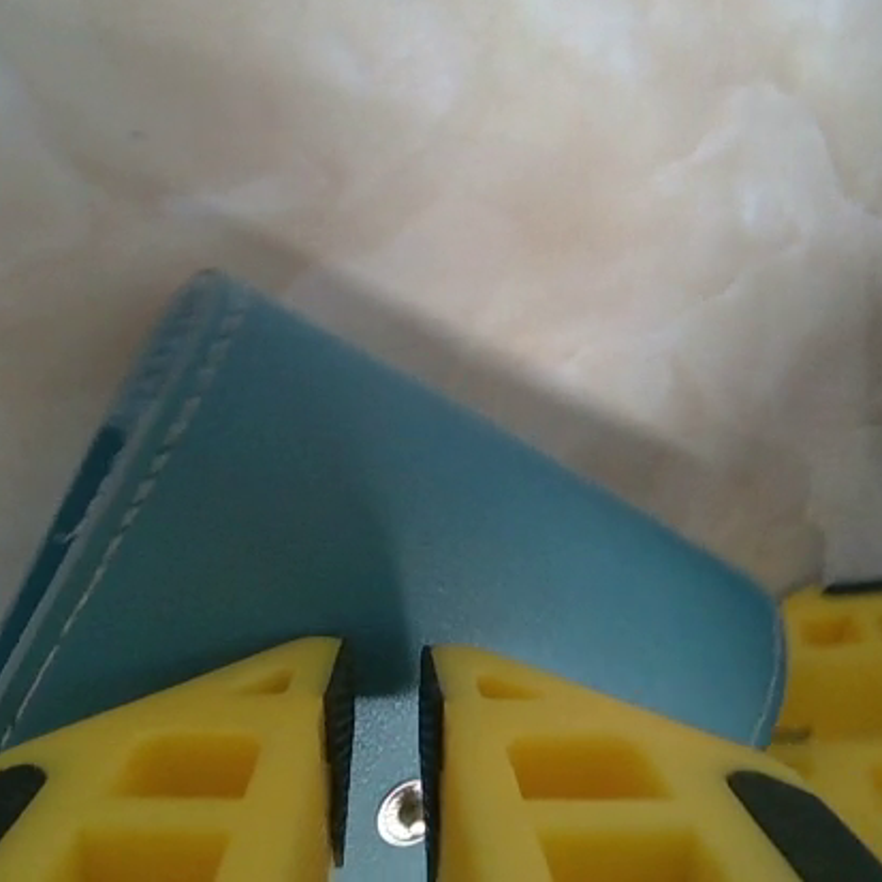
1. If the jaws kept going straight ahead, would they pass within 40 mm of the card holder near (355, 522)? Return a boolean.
True
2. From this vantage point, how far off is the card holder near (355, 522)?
~90 mm
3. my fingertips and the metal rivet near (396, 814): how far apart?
~18 mm
